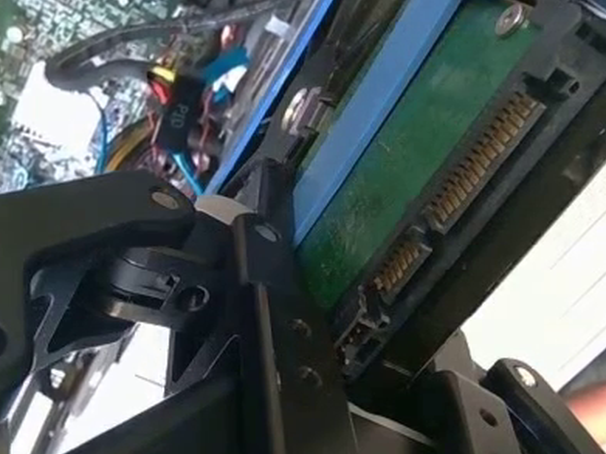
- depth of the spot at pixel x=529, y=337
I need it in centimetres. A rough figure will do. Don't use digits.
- forty-eight centimetres
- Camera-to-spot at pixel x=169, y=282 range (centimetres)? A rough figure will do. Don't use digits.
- ten centimetres
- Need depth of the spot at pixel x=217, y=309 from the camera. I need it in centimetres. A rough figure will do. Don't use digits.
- eleven centimetres
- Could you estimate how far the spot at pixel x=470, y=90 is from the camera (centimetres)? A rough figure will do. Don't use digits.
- ten centimetres
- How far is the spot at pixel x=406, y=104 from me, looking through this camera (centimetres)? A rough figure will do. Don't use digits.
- twelve centimetres
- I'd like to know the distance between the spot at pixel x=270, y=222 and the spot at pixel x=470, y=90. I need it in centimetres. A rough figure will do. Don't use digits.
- four centimetres
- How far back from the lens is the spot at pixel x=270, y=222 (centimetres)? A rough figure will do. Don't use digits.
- twelve centimetres
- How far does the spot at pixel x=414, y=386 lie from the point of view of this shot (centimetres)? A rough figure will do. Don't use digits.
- eleven centimetres
